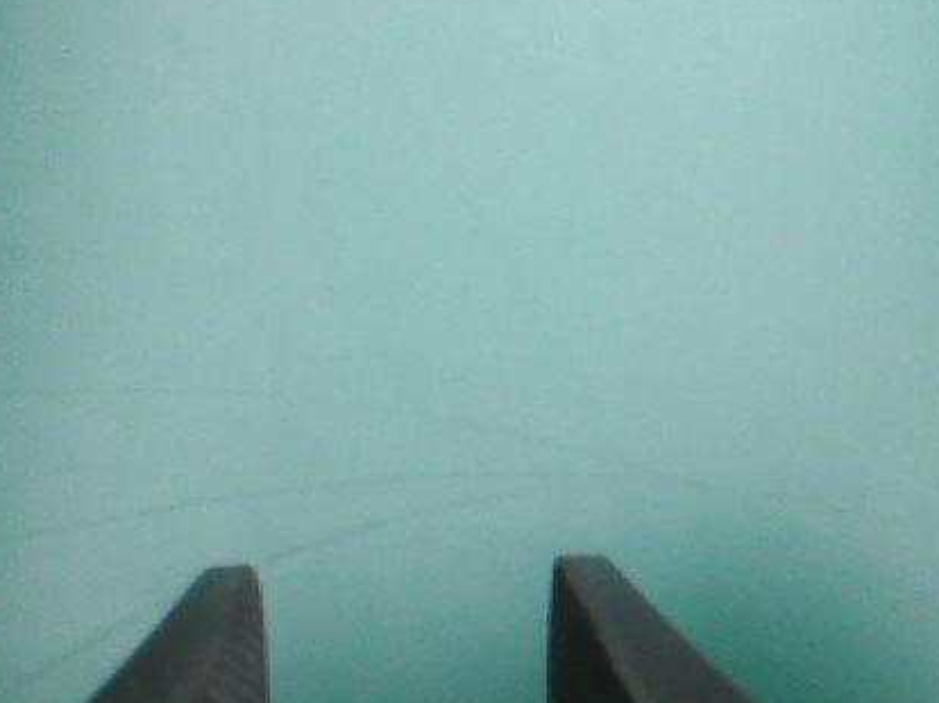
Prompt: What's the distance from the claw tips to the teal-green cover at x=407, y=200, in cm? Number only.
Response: 19.7

